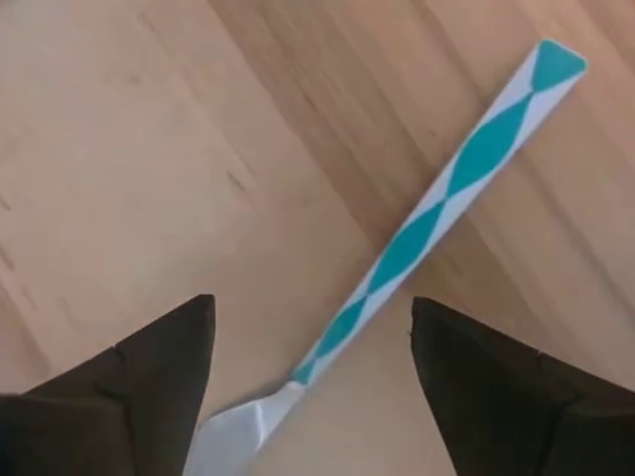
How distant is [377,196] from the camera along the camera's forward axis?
131mm

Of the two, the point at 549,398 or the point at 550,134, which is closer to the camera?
the point at 549,398

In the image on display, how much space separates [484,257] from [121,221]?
4.43 inches

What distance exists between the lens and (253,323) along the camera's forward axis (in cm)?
13.3

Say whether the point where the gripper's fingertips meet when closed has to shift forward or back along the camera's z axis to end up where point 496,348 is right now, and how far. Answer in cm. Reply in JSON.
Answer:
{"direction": "back", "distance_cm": 3.0}

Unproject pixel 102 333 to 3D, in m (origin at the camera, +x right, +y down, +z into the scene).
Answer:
(-0.070, 0.031, 0.133)

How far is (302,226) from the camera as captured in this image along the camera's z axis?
0.132m

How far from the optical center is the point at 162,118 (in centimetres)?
13.0

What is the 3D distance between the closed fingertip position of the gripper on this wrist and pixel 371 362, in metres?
0.035

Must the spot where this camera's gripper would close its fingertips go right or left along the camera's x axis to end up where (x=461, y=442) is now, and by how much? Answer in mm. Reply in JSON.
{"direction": "right", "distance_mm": 27}

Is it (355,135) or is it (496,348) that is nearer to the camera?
(496,348)

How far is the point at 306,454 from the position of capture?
13.6 cm

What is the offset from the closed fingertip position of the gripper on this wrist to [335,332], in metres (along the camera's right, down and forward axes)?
(0.005, 0.009, 0.018)

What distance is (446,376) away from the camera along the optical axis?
3.53 inches

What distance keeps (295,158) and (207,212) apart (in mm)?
32

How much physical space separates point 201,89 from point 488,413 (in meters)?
0.113

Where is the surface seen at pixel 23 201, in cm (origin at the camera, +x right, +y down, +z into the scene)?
(-9.6, -1.2, 13.1)

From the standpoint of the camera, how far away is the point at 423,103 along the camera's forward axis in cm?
13.0

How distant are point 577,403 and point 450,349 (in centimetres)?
2.7

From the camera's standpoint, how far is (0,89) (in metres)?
0.128

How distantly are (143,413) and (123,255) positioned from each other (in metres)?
0.081

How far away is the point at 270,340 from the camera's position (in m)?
0.133

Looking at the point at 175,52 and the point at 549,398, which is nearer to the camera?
the point at 549,398

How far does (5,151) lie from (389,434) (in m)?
0.152

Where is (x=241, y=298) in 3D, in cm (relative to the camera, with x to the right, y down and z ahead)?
(-2.4, 1.9, 13.3)
